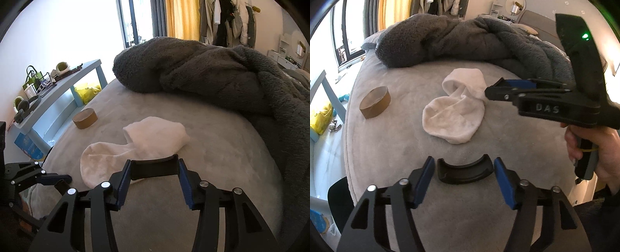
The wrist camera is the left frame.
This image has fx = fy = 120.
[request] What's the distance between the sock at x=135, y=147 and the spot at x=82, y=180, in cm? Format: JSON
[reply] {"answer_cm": 9.8}
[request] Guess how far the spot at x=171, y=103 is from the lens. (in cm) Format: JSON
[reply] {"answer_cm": 26.1}
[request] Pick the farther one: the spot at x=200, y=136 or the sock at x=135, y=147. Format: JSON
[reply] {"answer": "spot at x=200, y=136"}
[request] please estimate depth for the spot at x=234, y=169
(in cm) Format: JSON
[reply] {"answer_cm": 14.9}
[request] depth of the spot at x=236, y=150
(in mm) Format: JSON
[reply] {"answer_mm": 173}
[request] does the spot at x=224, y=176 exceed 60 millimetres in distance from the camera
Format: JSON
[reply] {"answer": true}
